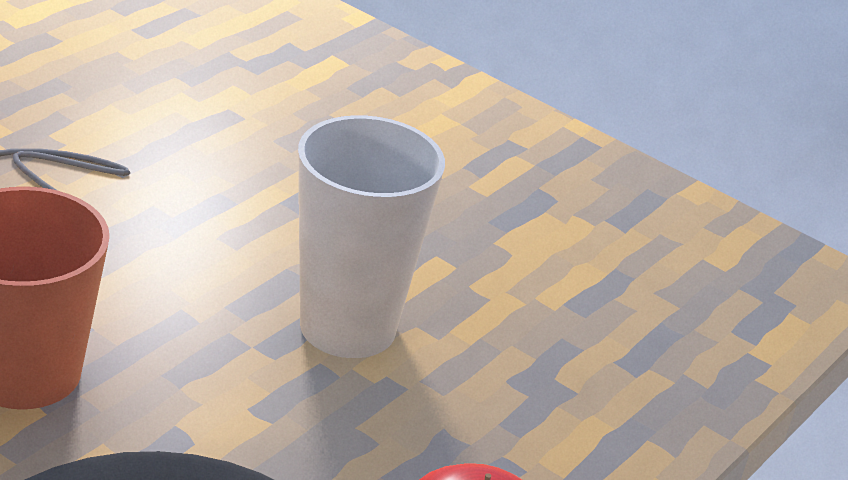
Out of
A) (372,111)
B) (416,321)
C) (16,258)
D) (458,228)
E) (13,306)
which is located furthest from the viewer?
(372,111)

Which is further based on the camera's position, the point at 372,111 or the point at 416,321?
the point at 372,111

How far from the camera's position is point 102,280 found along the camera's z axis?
2.893 feet

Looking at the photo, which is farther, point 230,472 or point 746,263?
point 746,263

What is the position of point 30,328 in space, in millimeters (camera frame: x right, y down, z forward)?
(-179, 40, 756)

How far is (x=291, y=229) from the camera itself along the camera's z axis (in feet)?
3.092

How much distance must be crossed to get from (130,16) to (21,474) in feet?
1.442

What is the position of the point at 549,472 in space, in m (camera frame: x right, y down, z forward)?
(0.061, 0.113, 0.808)

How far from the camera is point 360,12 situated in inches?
45.84

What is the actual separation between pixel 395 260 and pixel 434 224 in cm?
14.9

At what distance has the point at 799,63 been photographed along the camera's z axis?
270.8 centimetres

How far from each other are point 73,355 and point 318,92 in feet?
1.092

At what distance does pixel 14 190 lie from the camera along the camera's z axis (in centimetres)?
79.4

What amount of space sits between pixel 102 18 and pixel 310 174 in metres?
0.369

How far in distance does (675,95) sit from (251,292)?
5.776 ft

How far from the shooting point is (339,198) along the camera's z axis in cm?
79.1

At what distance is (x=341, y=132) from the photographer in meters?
0.841

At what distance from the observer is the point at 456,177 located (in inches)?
39.74

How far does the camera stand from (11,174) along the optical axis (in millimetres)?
949

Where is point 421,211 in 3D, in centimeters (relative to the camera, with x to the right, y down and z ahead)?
(-0.1, -1.4, 80.8)

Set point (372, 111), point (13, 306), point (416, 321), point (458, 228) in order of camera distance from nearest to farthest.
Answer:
point (13, 306), point (416, 321), point (458, 228), point (372, 111)

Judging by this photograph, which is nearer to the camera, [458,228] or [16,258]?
[16,258]

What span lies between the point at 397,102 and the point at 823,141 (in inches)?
61.78
